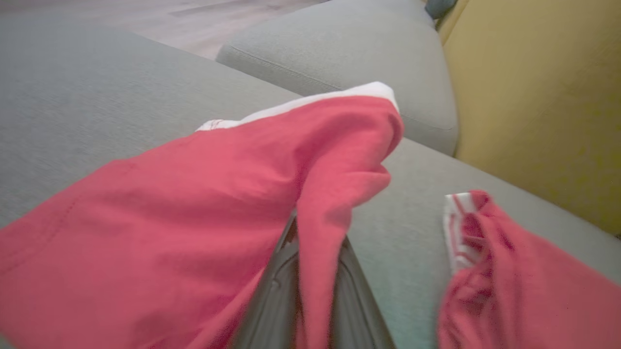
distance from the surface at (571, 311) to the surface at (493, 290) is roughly 4.9 cm
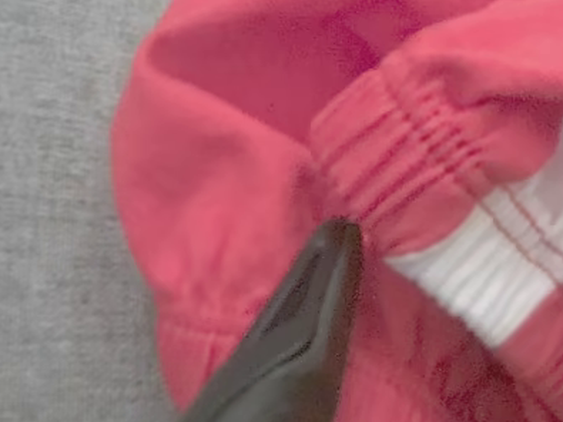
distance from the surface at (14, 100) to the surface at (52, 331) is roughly 4.4 cm
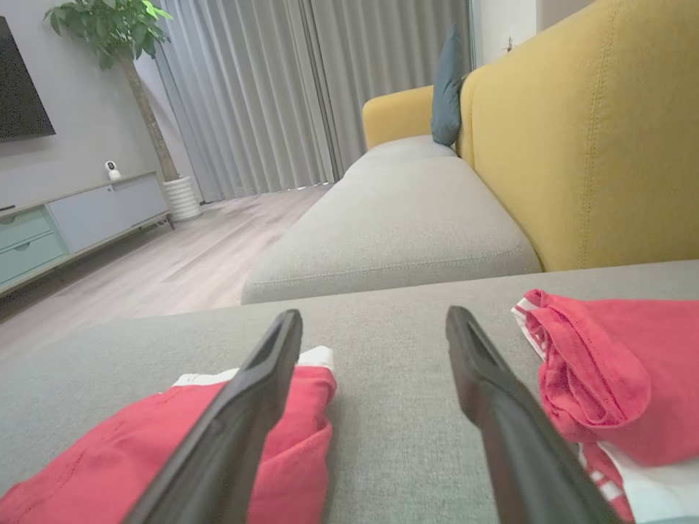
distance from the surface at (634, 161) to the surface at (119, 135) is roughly 370.7 cm
